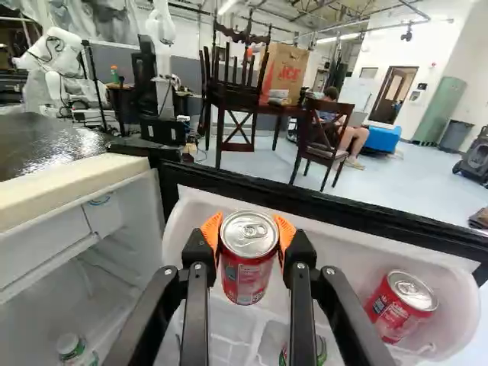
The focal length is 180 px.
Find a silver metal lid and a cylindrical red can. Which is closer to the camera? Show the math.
Silver metal lid: at (248, 232), depth ≈ 17.0 cm
Cylindrical red can: at (402, 303), depth ≈ 20.4 cm
Comparison: 17.0 < 20.4
Closer to the camera: silver metal lid
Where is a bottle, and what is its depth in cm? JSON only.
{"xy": [73, 354], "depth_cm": 38.7}
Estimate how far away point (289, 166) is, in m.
2.517
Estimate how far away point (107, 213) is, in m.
0.312
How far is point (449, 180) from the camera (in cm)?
300.3
